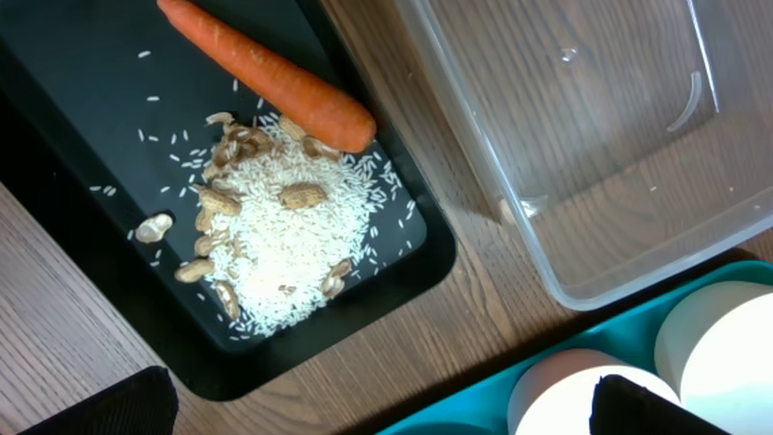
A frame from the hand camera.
How far does the arm still need to advance before the fingertips are even with the teal tray @ (492,397)?
0.173 m or so.
How far does the arm still need to advance before the fingertips are even with the black tray @ (34,154)?
0.172 m or so.
how much to move the arm left or right and up or down so it lines up with the black tray @ (34,154)
Adjust 0.200 m left and 0.005 m up.
What translation, sideways and vertical only, points the jaws at the teal tray @ (492,397)?
The offset is 0.082 m right and 0.183 m down.
